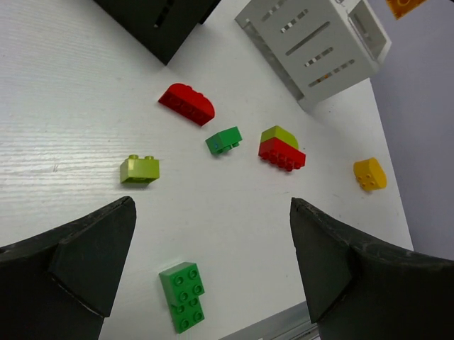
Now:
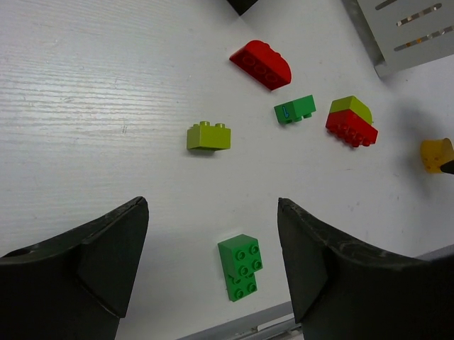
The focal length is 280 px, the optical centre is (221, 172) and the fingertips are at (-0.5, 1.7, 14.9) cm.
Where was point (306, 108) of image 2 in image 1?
[232, 137]
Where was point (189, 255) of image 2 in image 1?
[129, 288]
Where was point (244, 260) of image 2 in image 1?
[183, 285]
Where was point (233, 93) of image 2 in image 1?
[164, 131]
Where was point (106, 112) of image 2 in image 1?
[36, 154]
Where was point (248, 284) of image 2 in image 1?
[194, 313]
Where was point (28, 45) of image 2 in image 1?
out of view
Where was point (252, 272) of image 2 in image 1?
[194, 297]
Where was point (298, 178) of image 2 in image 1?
[236, 204]
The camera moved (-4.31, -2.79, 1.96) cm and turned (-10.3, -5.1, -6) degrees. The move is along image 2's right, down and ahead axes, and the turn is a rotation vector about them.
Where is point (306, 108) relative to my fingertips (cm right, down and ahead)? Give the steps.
In image 1: (232, 137)
Lens distortion: small
Corrected for the turn = (232, 137) rotated by (10.3, 5.1, 6) degrees = (265, 86)
Shift in x = 265 − 306 = -41 px
Pixels from centre = 265 − 221 = 44 px
Depth = (focal length × move right − pixels from centre × move ahead) / shift = (280 × (-4.31) − 44 × 1.96) / (-41) = (-1206.8 − 86.24) / (-41) = -1293.04 / (-41) = 31.5 cm
Right of the camera ≈ 9.5 cm
Down from the camera ≈ -7.4 cm
Offset = (right, down, depth) − fingertips = (9.5, -7.4, 31.5) − (-0.5, 1.7, 14.9) = (10.0, -9.1, 16.6) cm
Between the fingers? no
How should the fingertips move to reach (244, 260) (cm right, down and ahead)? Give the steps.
In image 1: (183, 285)
Lens distortion: small
Corrected for the turn = (183, 285) rotated by (10.3, 5.1, 6) degrees = (201, 226)
Shift in x = 201 − 244 = -43 px
Pixels from centre = 201 − 221 = -20 px
Depth = (focal length × move right − pixels from centre × move ahead) / shift = (280 × (-4.31) − (-20) × 1.96) / (-43) = (-1206.8 − (-39.2)) / (-43) = -1167.6 / (-43) = 27.2 cm
Right of the camera = (x − centre x) × depth / focal length = (244 − 221) × 27.2 / 280 = 2.2 cm
Down from the camera = (y − centre y) × depth / focal length = (260 − 172) × 27.2 / 280 = 8.5 cm
Offset = (right, down, depth) − fingertips = (2.2, 8.5, 27.2) − (-0.5, 1.7, 14.9) = (2.7, 6.8, 12.3) cm
Between the fingers? no
